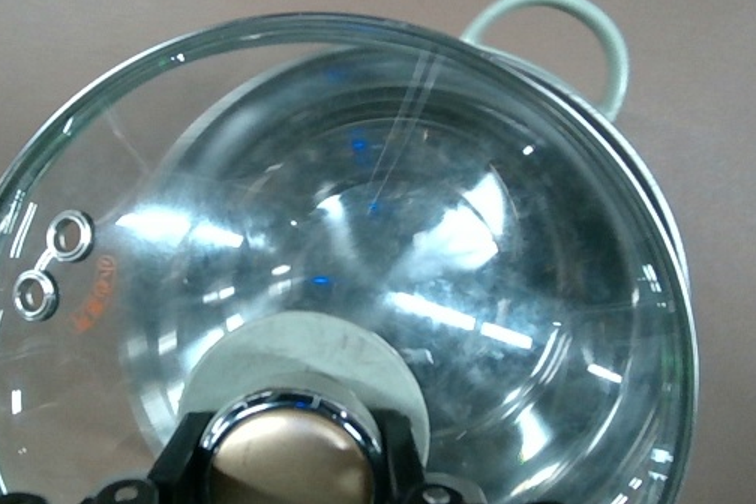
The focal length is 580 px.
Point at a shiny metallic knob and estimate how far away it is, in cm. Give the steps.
Position in the image: (290, 483)
Edges: (207, 478), (374, 478)
Apparent size = 374 - 207 = 167 px
Physical size ≈ 3.7 cm
Depth = focal length × physical size / apparent size = 580 × 3.7 / 167 = 12.9 cm
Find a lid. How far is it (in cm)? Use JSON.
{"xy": [377, 176], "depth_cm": 18.4}
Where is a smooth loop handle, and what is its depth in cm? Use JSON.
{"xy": [620, 59], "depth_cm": 34.8}
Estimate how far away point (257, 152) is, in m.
0.181
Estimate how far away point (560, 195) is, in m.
0.178
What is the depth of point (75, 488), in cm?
19.6
